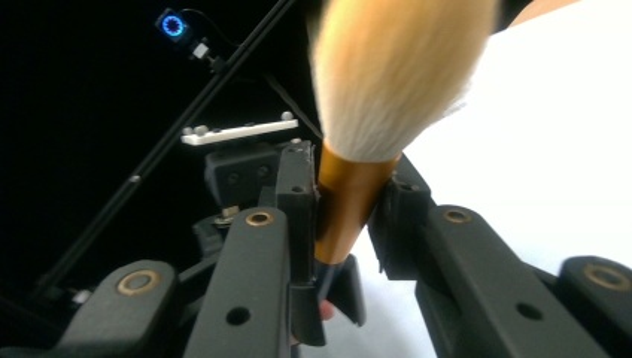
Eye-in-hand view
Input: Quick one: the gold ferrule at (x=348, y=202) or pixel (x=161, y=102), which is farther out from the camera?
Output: pixel (x=161, y=102)
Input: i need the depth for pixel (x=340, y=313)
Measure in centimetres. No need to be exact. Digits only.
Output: 33
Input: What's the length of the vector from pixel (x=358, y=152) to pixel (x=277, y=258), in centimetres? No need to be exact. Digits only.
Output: 3
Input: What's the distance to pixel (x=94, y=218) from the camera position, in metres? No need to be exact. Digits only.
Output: 0.97
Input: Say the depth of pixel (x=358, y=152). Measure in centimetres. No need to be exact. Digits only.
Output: 8
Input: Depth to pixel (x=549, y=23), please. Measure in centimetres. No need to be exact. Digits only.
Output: 39
